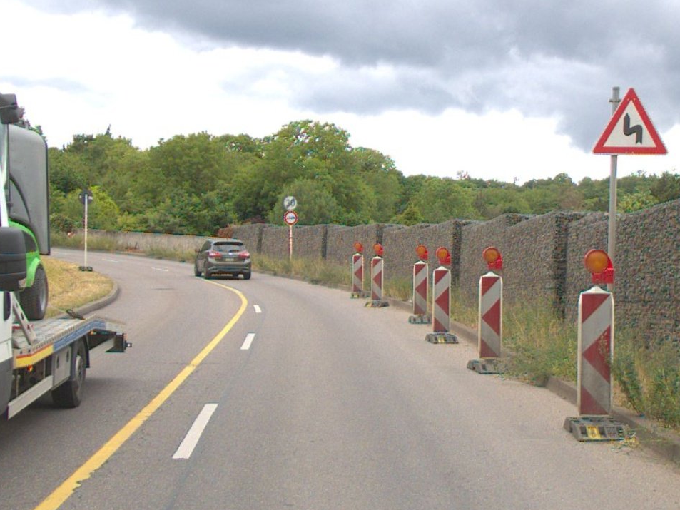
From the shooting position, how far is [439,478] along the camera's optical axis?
25.8ft

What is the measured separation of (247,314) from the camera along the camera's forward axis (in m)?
25.6

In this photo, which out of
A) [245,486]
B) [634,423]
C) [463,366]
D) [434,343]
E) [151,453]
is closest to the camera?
[245,486]

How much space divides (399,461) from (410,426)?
1.67 m

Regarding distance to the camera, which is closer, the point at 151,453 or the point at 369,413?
the point at 151,453

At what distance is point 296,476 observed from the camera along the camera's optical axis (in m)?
7.93

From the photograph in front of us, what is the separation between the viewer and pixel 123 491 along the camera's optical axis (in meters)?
7.40

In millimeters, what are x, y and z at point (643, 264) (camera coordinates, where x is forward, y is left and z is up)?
(13402, -3552, -108)

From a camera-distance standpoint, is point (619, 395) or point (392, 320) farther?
point (392, 320)

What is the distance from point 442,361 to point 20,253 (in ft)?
29.0

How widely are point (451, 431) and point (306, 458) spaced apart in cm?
186

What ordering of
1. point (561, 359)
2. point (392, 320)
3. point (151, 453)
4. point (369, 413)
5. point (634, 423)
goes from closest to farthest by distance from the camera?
point (151, 453), point (634, 423), point (369, 413), point (561, 359), point (392, 320)

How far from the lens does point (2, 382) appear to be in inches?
321

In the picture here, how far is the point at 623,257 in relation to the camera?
1450 cm

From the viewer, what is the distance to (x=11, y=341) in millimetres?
8135

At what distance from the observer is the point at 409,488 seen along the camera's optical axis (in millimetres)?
7532

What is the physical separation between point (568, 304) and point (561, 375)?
5231 millimetres

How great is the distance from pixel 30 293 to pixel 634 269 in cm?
788

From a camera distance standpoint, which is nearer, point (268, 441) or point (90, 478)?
point (90, 478)

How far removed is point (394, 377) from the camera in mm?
14239

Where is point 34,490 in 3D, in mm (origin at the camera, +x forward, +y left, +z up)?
(7450, 1964, -1443)

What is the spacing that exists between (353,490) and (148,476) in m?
1.44

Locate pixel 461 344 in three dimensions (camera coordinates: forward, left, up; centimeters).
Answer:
(1904, -201, -141)
